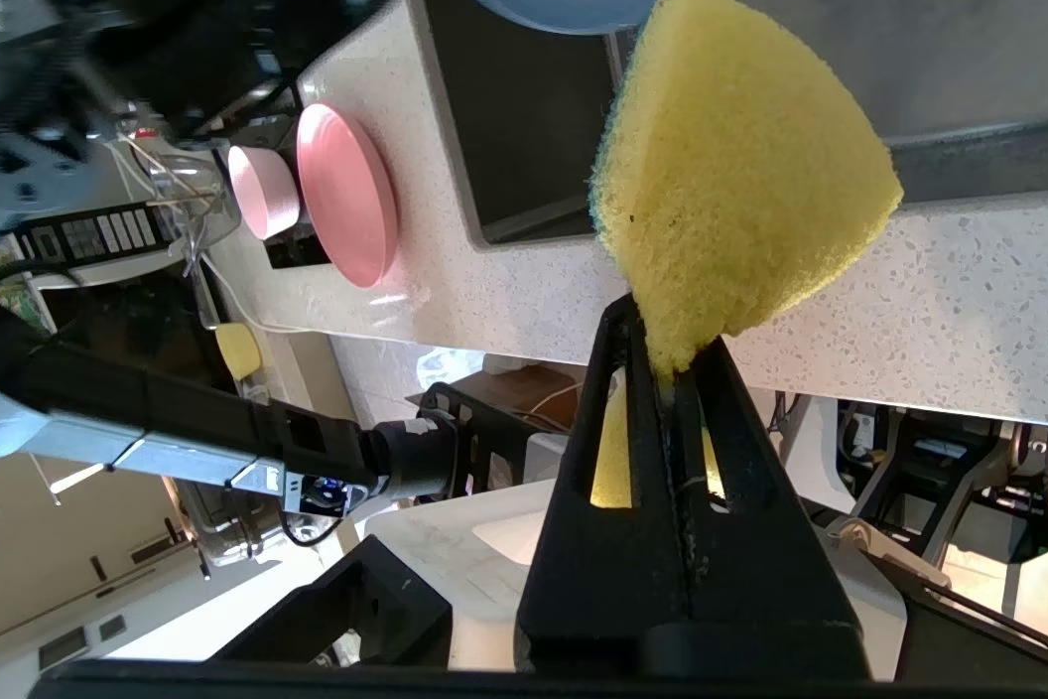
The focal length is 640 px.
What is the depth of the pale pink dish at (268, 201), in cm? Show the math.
True size ≈ 11.1 cm
Opposite edges: (249, 147), (280, 232)
Size in pixels = √((280 - 249)² + (232 - 147)²) = 90 px
Depth = focal length × true size / size in pixels = 640 × 11.1 / 90 = 78.9 cm
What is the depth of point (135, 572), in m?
3.239
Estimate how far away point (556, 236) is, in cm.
51.7
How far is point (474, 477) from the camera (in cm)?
71.7
